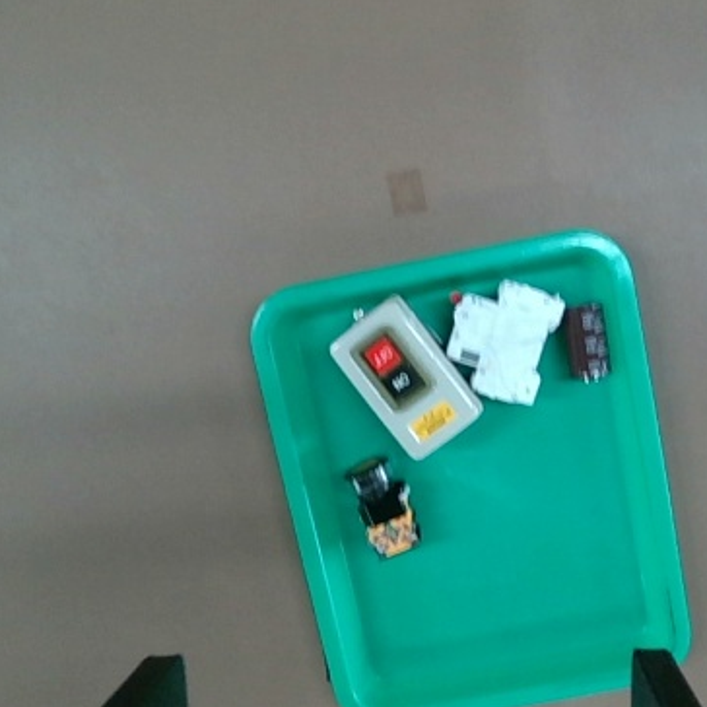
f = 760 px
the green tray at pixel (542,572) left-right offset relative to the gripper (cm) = right 7.0
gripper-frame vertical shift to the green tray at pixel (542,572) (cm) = down 11.5
